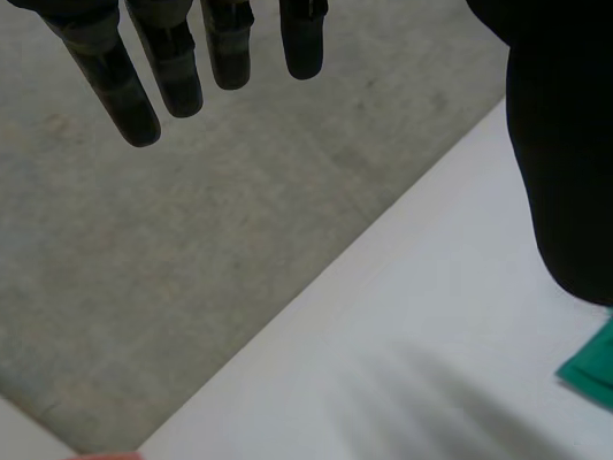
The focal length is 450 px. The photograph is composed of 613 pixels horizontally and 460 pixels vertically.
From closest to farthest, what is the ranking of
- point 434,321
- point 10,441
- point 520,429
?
point 520,429
point 434,321
point 10,441

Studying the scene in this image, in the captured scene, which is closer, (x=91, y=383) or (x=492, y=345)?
(x=492, y=345)

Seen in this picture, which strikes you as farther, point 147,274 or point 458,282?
point 147,274

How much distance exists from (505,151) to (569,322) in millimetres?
341

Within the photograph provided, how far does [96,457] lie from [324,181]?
514mm

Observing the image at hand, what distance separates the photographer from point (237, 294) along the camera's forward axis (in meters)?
0.696

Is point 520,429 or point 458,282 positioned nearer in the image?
point 520,429

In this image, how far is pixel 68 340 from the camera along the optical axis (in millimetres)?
647

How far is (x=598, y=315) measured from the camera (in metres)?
0.276

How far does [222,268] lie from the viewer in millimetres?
687

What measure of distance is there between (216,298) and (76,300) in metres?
0.196

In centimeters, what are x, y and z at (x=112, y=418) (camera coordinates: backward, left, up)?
(-67.2, 29.2, -28.3)

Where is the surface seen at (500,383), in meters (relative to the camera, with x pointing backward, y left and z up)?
(-0.290, -0.128, -0.101)

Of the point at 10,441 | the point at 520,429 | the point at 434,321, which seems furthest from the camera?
the point at 10,441

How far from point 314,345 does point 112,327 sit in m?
0.320

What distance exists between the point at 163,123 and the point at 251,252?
0.735ft

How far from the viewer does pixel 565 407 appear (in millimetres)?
243

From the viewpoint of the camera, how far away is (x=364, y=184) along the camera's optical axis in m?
0.726

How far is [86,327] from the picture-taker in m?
0.651

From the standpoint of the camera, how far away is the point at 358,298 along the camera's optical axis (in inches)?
21.53

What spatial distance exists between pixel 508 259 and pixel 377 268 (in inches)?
8.13

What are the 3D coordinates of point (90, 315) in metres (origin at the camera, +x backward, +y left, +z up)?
(-0.651, 0.311, -0.124)

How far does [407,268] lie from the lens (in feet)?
1.699
